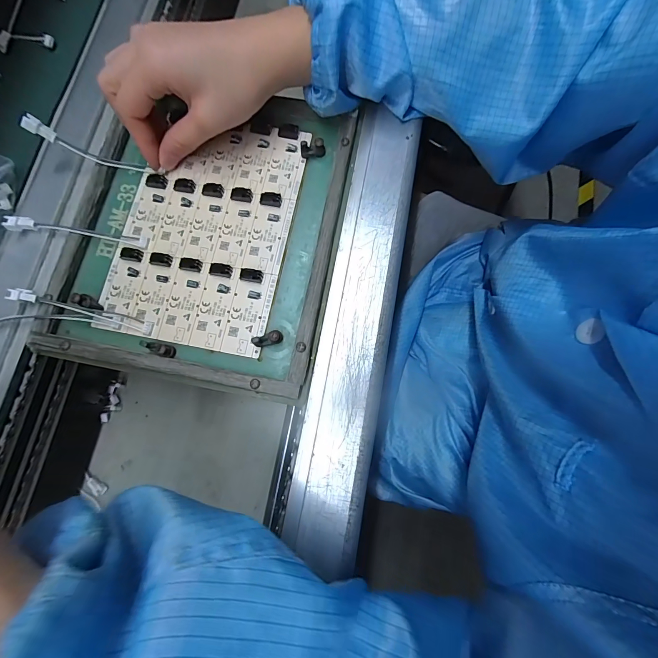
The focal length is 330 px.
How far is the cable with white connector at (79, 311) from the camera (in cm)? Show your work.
Edges: (6, 294), (151, 331)
True size ≈ 10.8 cm
Size in the image = √((151 − 6)² + (331 − 294)²) = 150 px
Depth = focal length × true size ÷ size in the image = 330 × 10.8 ÷ 150 = 23.8 cm
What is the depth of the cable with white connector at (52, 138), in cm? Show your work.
Edges: (22, 115), (150, 172)
True size ≈ 10.9 cm
Size in the image = √((150 − 22)² + (172 − 115)²) = 140 px
Depth = focal length × true size ÷ size in the image = 330 × 10.9 ÷ 140 = 25.7 cm
